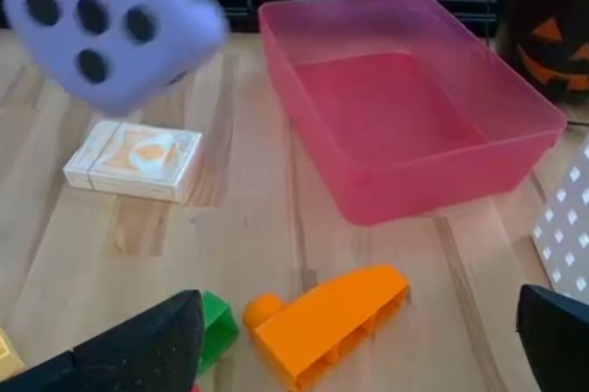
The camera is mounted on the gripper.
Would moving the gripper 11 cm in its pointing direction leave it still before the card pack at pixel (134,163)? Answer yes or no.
Yes

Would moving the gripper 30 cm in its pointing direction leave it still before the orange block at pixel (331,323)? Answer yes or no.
No

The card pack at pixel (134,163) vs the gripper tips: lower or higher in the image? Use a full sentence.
In the image, the card pack at pixel (134,163) appears higher than the gripper tips.

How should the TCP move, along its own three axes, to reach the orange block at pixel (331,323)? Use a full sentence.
In the end effector's own frame, reaching the orange block at pixel (331,323) takes a move of 10 mm to the left, 87 mm down and 139 mm forward.

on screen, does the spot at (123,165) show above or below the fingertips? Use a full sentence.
In the photo, the spot at (123,165) is above the fingertips.

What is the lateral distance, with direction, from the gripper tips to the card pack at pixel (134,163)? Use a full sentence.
Measured sideways from the fingers, the position of the card pack at pixel (134,163) is 164 mm to the left.

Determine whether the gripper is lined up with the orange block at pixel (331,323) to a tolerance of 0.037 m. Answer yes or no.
No

